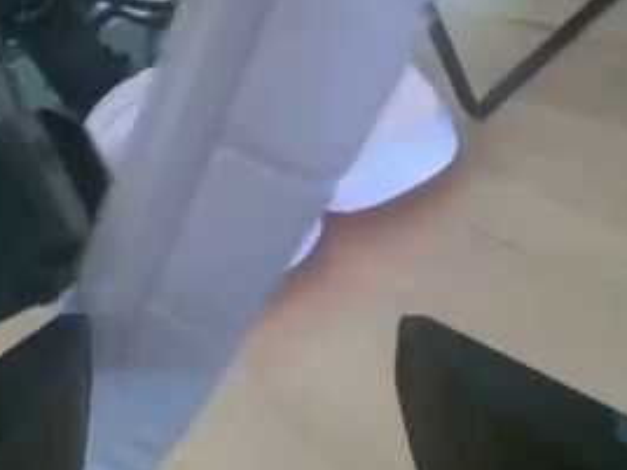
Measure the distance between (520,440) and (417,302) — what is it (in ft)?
0.804

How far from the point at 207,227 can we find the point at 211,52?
24 millimetres

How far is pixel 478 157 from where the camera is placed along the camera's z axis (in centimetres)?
36.9

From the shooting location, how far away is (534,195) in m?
0.337

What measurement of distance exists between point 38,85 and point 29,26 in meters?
0.045

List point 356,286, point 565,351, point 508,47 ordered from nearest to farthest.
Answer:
point 565,351, point 356,286, point 508,47

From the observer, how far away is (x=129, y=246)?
4.09 inches

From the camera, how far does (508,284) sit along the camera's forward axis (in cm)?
30.9

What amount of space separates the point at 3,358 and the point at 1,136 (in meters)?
0.033

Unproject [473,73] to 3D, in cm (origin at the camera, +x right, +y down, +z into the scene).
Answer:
(8.2, -8.5, 41.8)

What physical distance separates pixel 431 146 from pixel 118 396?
0.264 metres

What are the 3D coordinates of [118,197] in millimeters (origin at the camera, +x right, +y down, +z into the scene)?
(-27, -5, 103)

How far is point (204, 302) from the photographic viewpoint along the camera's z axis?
110 mm

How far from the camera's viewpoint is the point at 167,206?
102 mm

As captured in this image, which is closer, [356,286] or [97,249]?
[97,249]

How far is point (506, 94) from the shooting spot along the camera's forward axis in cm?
39.1

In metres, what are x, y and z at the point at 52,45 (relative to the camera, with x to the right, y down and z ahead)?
(-0.190, -0.139, 0.533)

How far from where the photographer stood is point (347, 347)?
0.321m

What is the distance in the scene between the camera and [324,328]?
1.096ft

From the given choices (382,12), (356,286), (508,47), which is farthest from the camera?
(508,47)

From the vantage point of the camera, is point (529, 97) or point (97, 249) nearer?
point (97, 249)

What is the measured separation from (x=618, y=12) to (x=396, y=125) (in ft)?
0.421

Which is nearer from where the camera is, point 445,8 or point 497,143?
point 497,143
